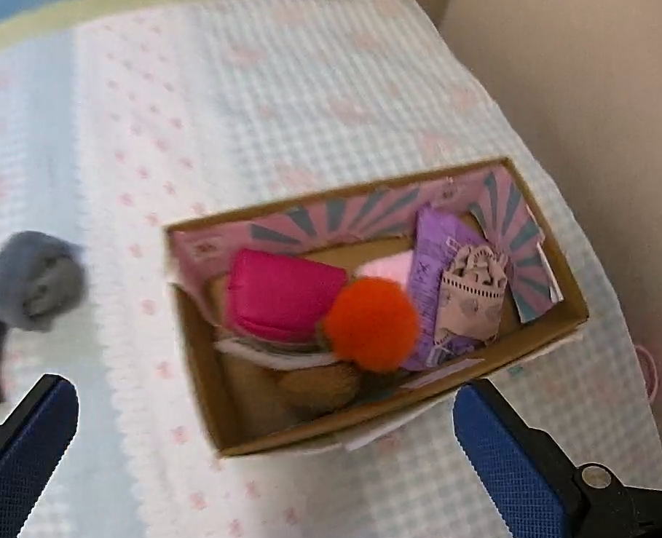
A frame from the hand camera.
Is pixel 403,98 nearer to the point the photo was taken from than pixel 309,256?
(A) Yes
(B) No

B

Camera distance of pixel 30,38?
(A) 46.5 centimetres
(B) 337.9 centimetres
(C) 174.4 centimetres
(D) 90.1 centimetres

A

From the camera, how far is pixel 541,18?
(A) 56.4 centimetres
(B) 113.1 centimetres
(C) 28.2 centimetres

A

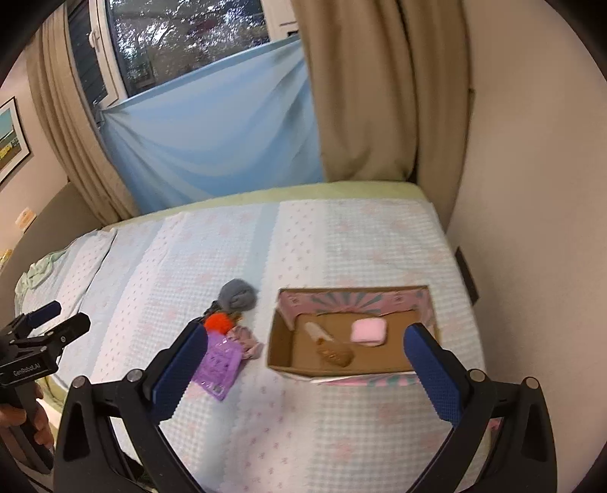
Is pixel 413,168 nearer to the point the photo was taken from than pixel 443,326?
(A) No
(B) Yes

A

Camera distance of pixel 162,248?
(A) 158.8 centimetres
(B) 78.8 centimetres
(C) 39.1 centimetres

B

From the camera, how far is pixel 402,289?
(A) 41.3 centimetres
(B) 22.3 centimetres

A

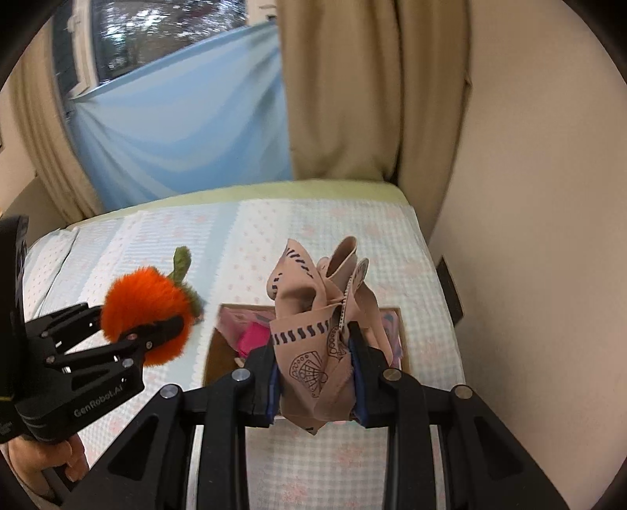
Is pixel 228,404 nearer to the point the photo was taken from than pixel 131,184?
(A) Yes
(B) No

A

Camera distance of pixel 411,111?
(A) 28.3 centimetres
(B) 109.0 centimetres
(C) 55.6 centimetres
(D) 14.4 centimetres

C

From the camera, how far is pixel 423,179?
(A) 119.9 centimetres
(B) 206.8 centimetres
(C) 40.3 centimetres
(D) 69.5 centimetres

D

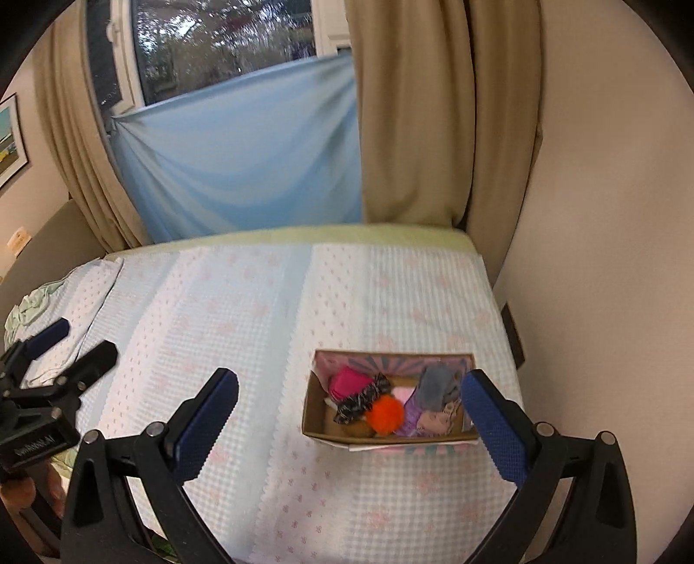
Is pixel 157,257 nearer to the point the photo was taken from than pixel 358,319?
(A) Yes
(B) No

B

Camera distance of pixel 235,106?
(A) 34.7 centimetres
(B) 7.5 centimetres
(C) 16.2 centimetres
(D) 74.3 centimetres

D

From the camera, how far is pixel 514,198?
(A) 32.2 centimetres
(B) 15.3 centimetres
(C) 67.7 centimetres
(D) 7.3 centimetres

C

